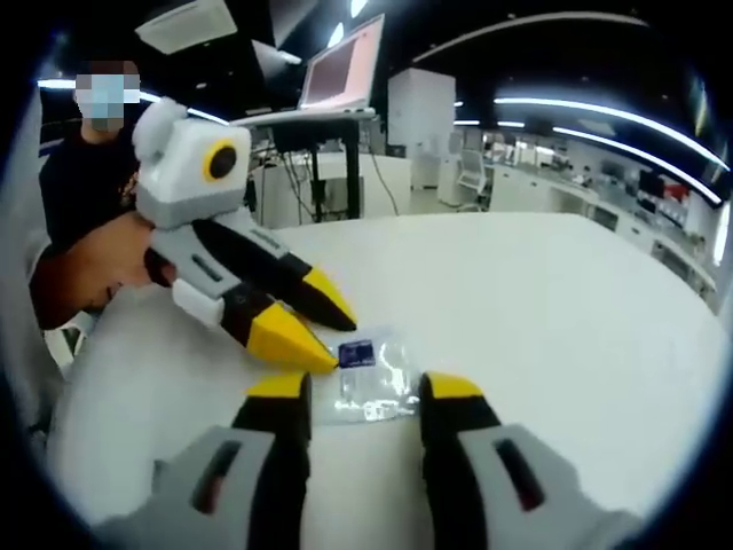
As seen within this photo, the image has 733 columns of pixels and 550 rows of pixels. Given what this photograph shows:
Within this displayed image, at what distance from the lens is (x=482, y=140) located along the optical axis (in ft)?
14.180

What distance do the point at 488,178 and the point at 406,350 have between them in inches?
129.84

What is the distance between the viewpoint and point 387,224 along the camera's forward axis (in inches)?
13.75

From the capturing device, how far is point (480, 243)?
0.293 m

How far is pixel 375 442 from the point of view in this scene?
9.3cm

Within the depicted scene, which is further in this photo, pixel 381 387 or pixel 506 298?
pixel 506 298

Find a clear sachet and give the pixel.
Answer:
(371, 377)

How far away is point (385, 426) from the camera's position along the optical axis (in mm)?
100

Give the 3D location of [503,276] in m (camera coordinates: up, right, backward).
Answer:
(-0.004, 0.143, -0.221)

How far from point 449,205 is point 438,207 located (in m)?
0.252

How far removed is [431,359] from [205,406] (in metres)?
0.138

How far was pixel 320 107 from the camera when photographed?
48.5cm

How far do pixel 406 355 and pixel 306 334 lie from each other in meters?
0.061

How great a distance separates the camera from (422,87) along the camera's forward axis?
3422mm

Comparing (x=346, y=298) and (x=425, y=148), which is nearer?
(x=346, y=298)

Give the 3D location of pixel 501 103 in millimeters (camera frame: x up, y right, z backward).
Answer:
(3741, 2987, -3708)

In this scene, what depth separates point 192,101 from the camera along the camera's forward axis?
314.3 centimetres

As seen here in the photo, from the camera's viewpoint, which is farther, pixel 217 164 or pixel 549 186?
pixel 549 186
